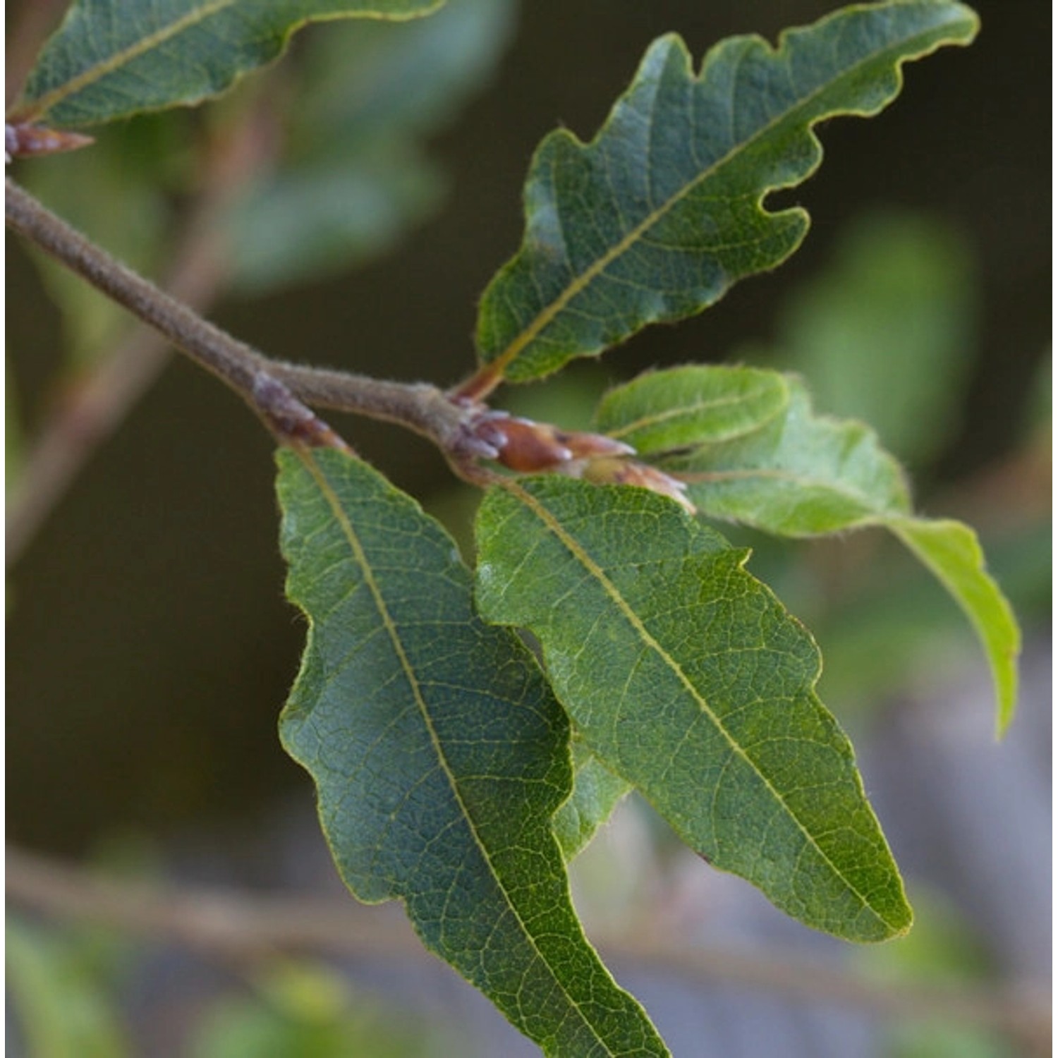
Measured from the camera, the lobed leaf at [693, 692] is 156 mm away.
The camera sees the pointed bud scale at [635, 477] at a depth of 171 mm.
Measured from the camera, the spot at [308, 386] is 168 mm away.
The camera sees the spot at [548, 896] at a depth of 154 mm.
Looking through the camera, the spot at [516, 770] is about 157 mm away.
The distance of the pointed bud scale at [635, 477] from the lobed leaf at [693, 692] is about 22 mm.
The z-distance from the camera to the spot at [661, 87] is 174 mm.
Between the spot at [308, 386] and the spot at [548, 896], the distance is 43 mm.
